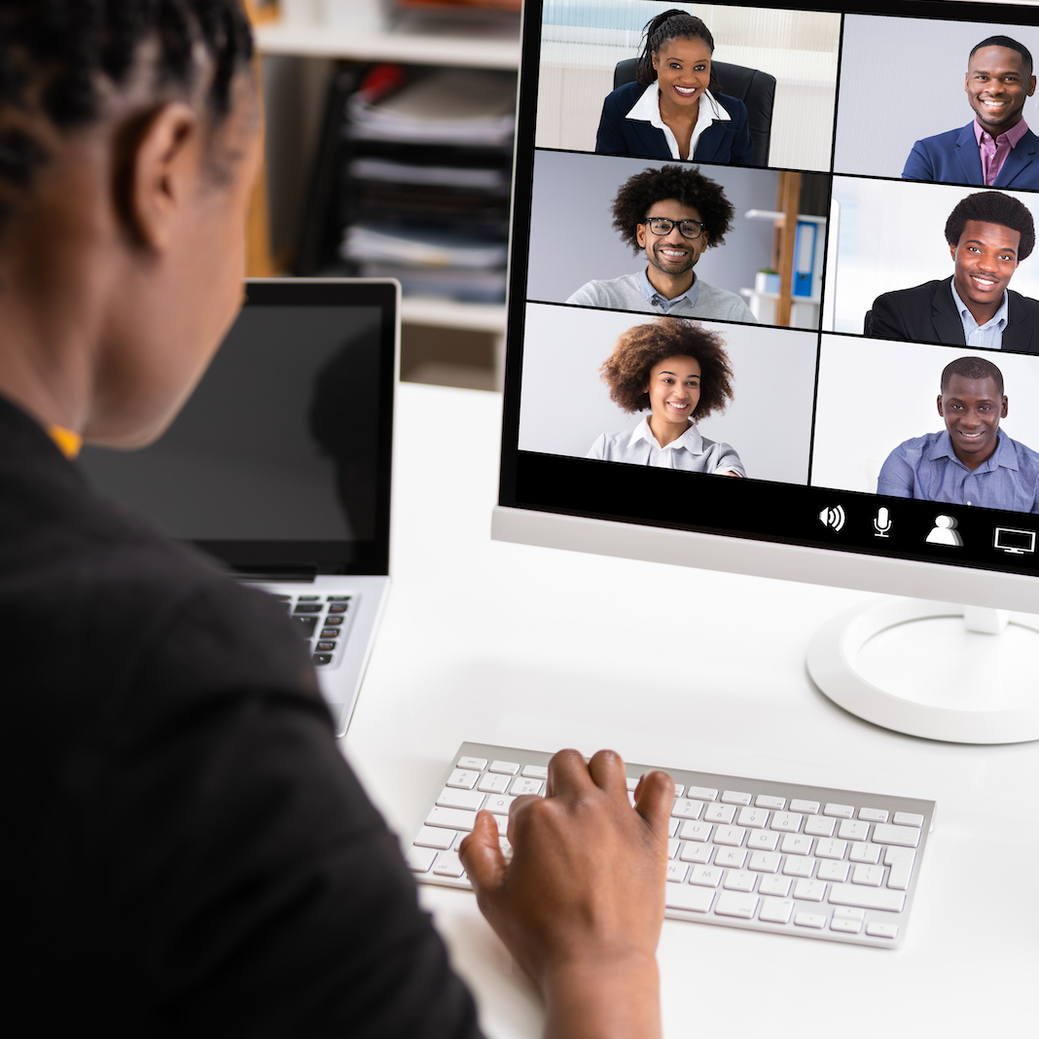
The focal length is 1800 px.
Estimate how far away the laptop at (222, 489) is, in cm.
129.6
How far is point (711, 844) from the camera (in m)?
1.041
